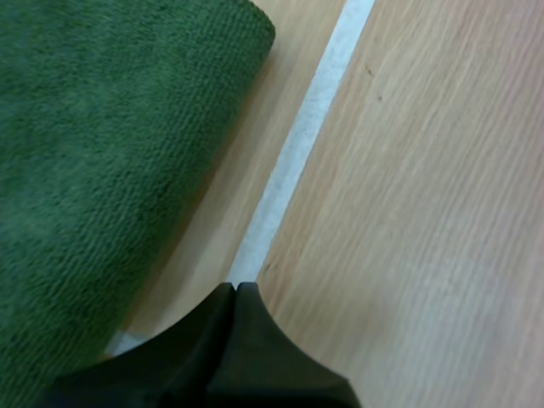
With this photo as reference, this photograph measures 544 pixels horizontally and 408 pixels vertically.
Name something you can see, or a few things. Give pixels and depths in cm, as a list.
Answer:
- towel [85,170]: 11.1 cm

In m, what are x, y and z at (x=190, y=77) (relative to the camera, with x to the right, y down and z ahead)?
(-0.030, -0.045, 0.115)

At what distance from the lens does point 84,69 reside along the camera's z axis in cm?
11.8

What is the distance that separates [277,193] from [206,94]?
4.8cm

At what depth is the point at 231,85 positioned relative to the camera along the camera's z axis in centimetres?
12.4

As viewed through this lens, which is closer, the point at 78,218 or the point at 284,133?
the point at 78,218

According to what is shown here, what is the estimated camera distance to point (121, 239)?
0.109 metres

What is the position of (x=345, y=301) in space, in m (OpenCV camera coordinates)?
(0.029, 0.039, 0.134)

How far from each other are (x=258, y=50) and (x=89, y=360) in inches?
5.12

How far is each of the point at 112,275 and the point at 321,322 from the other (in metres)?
0.081

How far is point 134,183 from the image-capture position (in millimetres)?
109

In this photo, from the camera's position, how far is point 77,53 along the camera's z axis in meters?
0.119

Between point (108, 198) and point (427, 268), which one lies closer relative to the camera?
point (108, 198)

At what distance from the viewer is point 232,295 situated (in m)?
0.105

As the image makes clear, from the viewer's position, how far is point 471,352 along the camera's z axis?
12.9 cm

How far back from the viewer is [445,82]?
0.459 feet

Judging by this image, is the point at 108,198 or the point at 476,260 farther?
the point at 476,260
